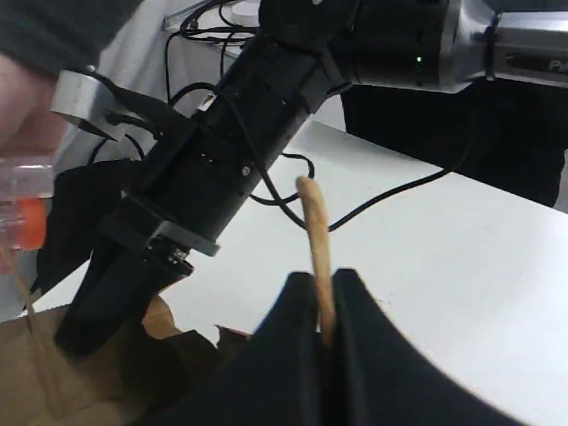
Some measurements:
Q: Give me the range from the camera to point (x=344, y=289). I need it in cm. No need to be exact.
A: 11
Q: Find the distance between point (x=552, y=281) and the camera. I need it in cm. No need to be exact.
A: 59
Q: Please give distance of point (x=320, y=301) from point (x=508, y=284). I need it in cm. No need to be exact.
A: 55
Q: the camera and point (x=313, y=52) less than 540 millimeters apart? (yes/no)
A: Yes.
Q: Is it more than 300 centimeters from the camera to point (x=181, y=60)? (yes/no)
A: No.
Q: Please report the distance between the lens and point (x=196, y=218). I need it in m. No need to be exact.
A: 0.30
